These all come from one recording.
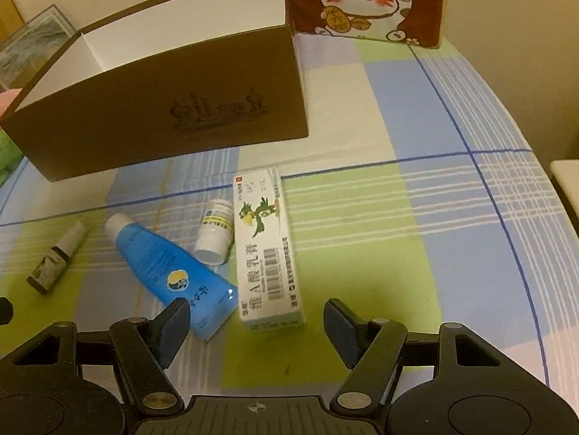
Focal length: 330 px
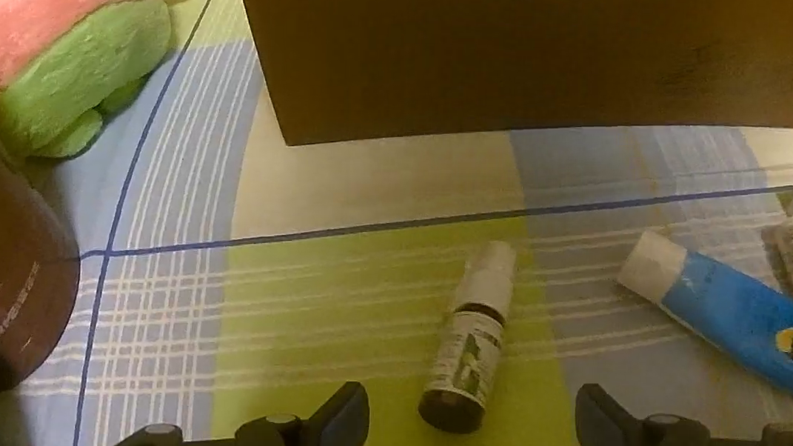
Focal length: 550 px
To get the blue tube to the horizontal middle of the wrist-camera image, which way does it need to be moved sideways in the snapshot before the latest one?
right
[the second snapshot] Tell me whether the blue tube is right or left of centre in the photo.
right
